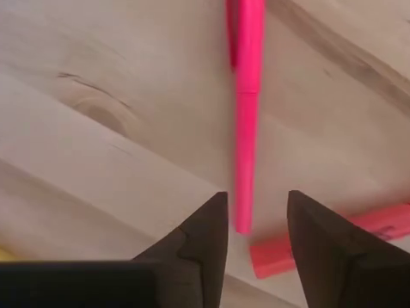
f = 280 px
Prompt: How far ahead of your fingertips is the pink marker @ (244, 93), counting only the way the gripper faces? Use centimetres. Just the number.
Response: 3.8

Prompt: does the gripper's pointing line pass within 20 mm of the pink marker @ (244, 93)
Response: no

